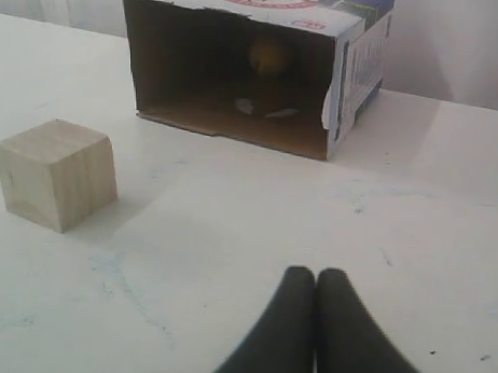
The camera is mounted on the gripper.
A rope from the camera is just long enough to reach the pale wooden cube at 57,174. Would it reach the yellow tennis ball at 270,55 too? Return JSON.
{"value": "no"}
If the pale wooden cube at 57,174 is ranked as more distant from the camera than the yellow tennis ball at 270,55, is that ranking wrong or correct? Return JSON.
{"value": "wrong"}
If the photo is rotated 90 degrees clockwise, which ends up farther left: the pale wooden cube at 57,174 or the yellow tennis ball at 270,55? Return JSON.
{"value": "the pale wooden cube"}
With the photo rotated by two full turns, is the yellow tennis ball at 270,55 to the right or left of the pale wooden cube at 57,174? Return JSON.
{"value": "right"}
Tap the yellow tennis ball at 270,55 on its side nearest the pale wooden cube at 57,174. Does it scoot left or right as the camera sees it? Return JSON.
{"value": "right"}
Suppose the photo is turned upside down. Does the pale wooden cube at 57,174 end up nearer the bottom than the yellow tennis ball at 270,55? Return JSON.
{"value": "no"}
